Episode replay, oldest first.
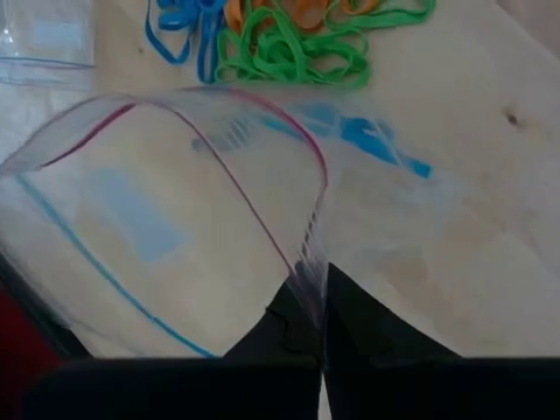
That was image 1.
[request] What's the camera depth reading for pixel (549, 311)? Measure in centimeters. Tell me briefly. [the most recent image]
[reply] Pixel (549, 311) has a depth from the camera of 24 centimeters.
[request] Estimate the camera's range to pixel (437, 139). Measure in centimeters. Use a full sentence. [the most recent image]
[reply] Relative to the camera, pixel (437, 139) sits at a depth of 24 centimeters.
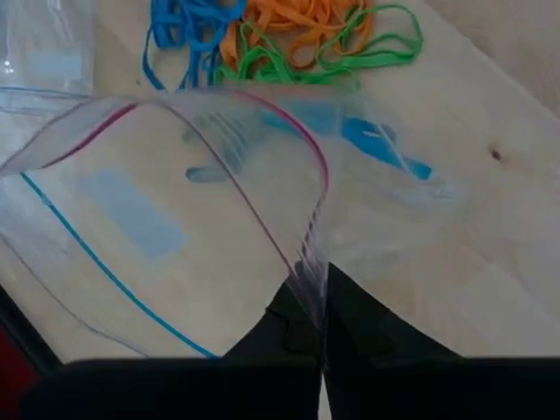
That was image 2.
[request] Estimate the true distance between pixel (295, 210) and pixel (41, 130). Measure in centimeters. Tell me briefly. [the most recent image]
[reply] The straight-line distance between pixel (295, 210) and pixel (41, 130) is 29 centimeters.
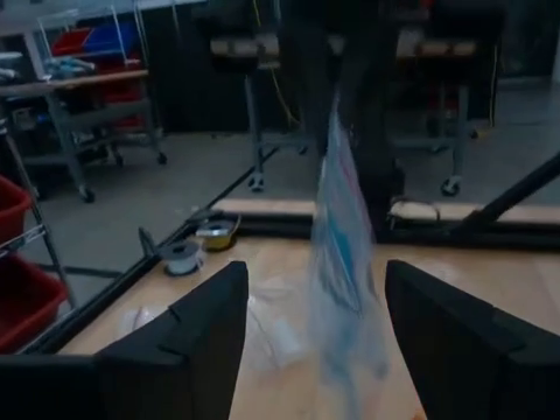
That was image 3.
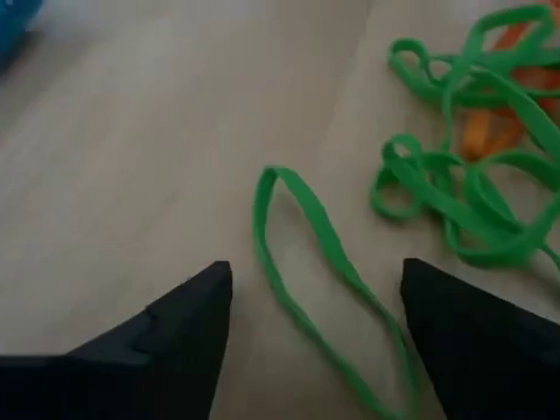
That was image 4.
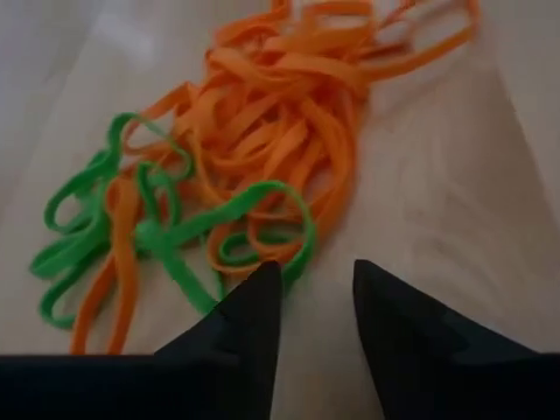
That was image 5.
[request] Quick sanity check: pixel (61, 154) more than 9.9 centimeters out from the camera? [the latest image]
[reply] Yes
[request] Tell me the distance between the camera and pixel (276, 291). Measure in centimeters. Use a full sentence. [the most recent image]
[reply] Relative to the camera, pixel (276, 291) sits at a depth of 10 centimeters.
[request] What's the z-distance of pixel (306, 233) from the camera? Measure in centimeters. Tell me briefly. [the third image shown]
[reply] Pixel (306, 233) appears at a camera distance of 70 centimeters.
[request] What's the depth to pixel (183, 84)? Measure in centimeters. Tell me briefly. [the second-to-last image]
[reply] Along the camera's viewing axis, pixel (183, 84) is 16 centimeters out.
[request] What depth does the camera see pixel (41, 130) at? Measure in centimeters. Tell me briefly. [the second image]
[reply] The depth at pixel (41, 130) is 39 centimeters.
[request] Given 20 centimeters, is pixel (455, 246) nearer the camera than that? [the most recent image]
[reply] Yes
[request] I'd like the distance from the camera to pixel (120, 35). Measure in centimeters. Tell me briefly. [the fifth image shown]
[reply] From the lens, pixel (120, 35) is about 23 centimeters away.
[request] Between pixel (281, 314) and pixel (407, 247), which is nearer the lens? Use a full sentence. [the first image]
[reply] Between pixel (281, 314) and pixel (407, 247), the nearer to the camera turns out to be pixel (281, 314).
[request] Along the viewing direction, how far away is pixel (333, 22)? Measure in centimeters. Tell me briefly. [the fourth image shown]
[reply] The distance from the camera to pixel (333, 22) is 17 centimeters.
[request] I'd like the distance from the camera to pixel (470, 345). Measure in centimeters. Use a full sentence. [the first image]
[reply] Relative to the camera, pixel (470, 345) sits at a depth of 27 centimeters.
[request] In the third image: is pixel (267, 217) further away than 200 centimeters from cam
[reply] No
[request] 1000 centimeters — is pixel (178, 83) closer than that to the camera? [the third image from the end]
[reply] Yes
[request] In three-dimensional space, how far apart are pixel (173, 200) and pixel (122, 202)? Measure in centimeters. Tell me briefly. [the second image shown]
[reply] Pixel (173, 200) and pixel (122, 202) sit about 6 centimeters from each other.
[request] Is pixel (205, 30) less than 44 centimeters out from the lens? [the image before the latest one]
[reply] Yes
